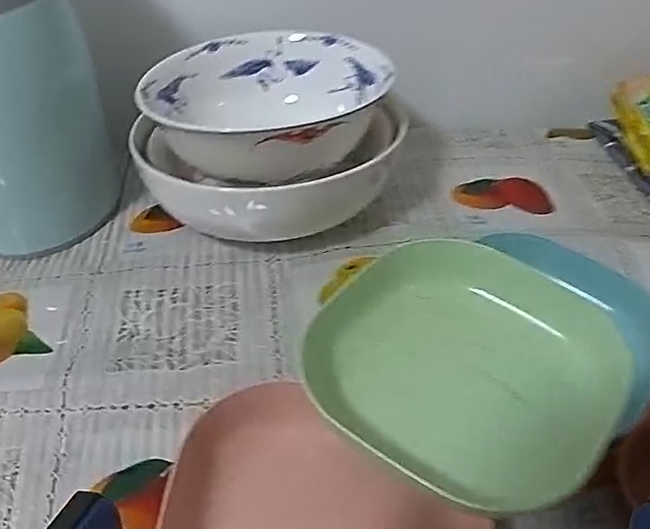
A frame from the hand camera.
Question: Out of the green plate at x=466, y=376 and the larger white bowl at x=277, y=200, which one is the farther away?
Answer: The larger white bowl

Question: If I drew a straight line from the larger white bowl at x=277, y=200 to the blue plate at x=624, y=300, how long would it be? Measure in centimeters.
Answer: 22 centimeters

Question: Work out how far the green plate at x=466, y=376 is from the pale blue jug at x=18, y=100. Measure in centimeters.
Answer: 32 centimeters

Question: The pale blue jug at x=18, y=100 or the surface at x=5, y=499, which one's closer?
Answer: The surface at x=5, y=499

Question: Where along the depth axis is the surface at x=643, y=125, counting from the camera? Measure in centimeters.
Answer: 47 centimeters

